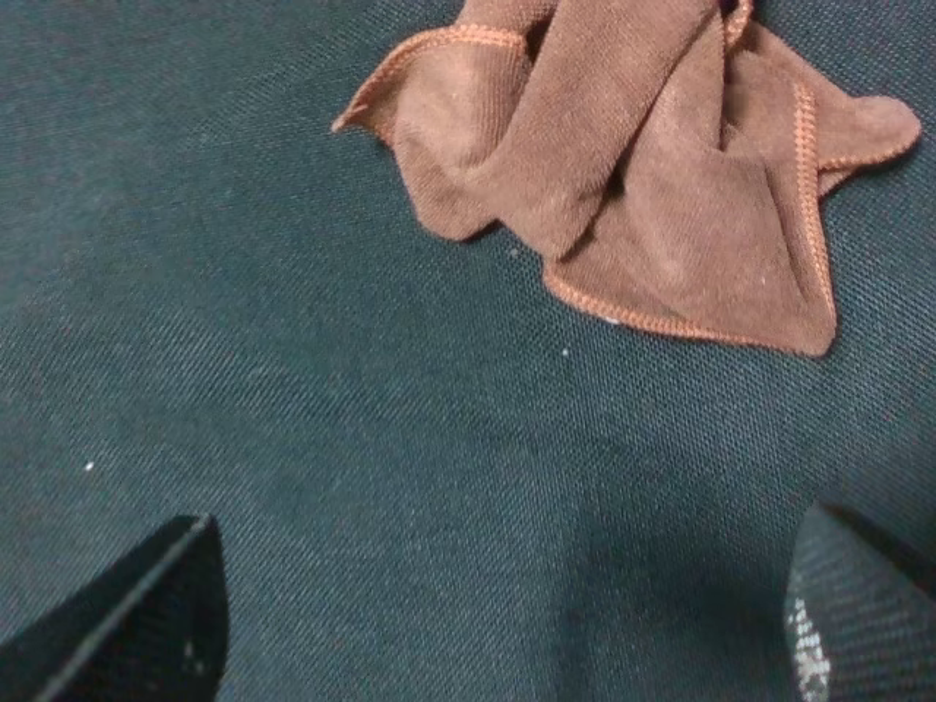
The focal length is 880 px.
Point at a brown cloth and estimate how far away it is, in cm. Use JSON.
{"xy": [644, 176], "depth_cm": 25.5}
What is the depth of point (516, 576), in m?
0.31
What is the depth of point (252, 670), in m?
0.32
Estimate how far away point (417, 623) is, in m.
0.31
